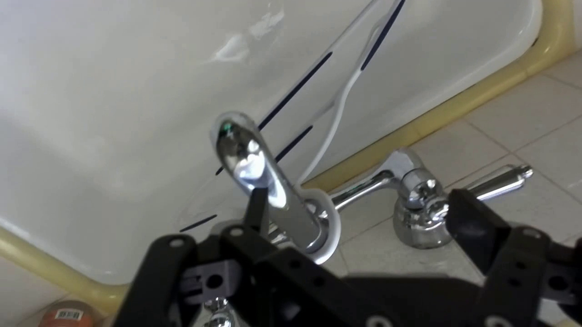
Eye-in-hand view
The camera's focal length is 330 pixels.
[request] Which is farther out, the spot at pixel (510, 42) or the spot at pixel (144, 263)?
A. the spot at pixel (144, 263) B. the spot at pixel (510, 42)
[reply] B
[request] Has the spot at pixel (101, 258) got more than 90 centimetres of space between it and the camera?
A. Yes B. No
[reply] B
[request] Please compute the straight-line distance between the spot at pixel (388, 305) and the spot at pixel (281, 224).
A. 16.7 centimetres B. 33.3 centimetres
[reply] A
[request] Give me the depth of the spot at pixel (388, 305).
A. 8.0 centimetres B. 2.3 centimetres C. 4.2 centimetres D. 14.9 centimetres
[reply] A
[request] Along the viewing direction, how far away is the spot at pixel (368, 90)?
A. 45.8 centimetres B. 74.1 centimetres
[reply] A
